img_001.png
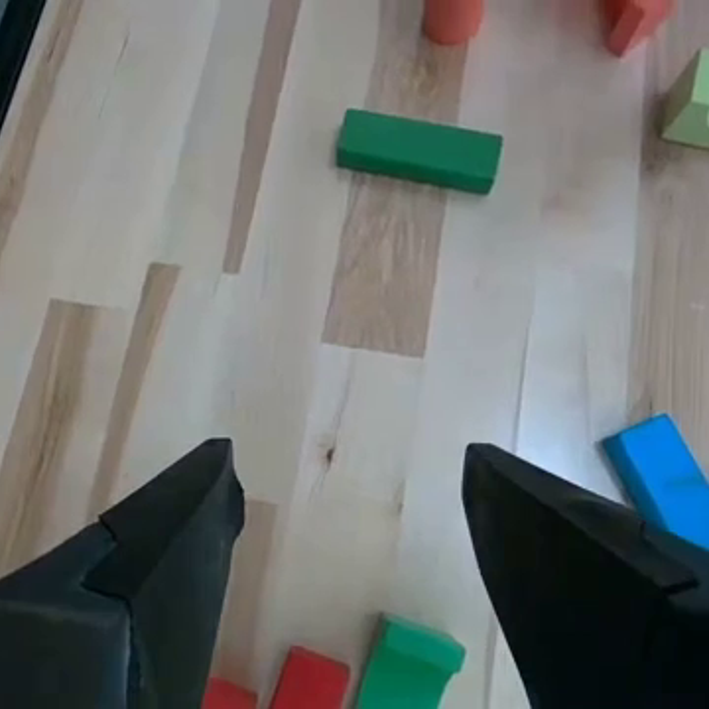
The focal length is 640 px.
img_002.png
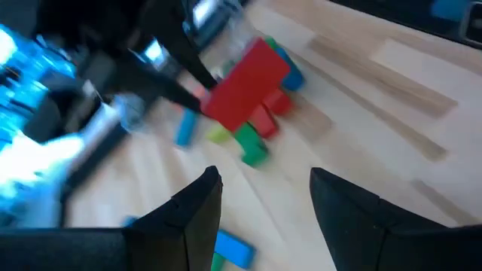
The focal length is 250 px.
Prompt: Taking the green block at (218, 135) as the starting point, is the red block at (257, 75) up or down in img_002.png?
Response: Up

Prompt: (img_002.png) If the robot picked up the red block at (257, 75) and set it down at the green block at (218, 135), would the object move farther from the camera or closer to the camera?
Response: Farther

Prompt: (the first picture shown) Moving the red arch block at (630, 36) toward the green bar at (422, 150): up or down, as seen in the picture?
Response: Down

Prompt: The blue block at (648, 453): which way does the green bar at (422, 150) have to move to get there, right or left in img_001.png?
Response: Right

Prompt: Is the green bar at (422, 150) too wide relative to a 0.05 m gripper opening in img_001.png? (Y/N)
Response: N

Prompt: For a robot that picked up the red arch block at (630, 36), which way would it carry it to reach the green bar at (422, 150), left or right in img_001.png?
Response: Left

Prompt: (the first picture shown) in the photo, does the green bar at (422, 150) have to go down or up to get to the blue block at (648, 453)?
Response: Down

